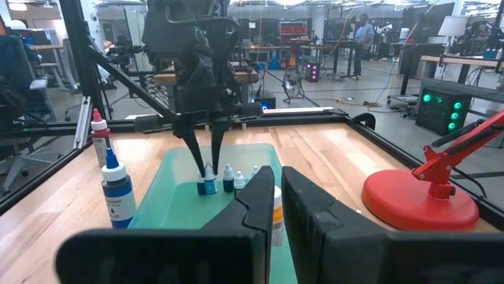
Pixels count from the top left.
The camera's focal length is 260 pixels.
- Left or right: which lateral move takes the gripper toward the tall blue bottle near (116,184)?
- left
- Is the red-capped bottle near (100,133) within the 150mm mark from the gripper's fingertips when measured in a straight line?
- no
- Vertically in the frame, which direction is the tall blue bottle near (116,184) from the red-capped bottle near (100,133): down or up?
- down
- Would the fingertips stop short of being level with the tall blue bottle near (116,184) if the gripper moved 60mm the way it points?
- yes
